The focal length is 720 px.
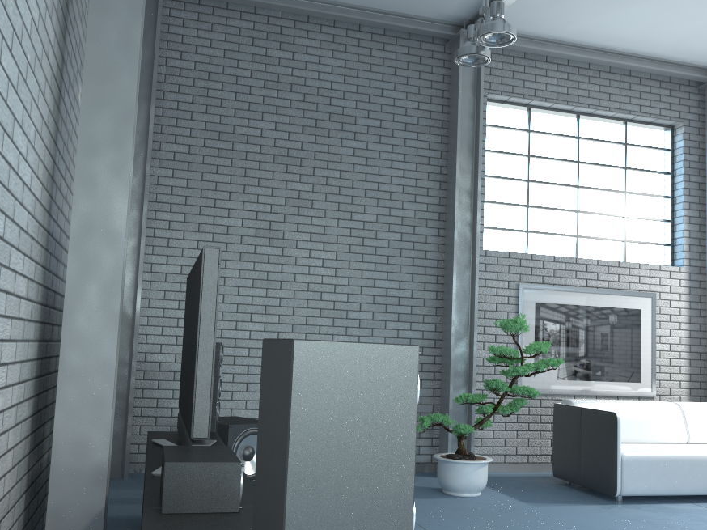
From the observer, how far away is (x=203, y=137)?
602cm

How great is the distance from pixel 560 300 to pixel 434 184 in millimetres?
1629

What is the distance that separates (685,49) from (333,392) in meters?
6.86

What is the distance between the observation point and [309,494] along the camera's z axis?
1.16 meters

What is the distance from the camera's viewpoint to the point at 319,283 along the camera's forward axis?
6159 millimetres

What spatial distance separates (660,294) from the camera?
7.08 meters

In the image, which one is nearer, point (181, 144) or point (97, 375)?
point (97, 375)

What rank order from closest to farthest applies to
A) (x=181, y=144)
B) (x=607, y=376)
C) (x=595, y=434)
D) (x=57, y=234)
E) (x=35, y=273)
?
(x=35, y=273), (x=57, y=234), (x=595, y=434), (x=181, y=144), (x=607, y=376)

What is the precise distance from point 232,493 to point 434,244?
4440mm

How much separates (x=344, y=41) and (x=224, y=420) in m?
3.45

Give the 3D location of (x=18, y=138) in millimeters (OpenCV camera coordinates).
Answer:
(-1005, -378, 2160)

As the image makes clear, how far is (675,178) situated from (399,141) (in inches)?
120

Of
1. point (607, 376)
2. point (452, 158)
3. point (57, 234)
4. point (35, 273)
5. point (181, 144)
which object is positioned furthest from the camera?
point (607, 376)

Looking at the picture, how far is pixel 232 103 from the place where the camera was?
612 centimetres

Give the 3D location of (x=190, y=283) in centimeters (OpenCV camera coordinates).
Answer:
(-83, 9, 363)

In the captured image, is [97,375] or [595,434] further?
[595,434]

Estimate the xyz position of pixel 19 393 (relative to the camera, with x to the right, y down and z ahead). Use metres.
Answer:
(-1.15, 0.44, 2.47)

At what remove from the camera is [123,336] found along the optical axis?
18.0 ft

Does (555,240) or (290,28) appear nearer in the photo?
(290,28)

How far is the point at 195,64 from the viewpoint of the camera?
607 centimetres

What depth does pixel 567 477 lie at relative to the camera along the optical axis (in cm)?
578

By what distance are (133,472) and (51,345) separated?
277 centimetres

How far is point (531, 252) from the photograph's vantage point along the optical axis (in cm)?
696
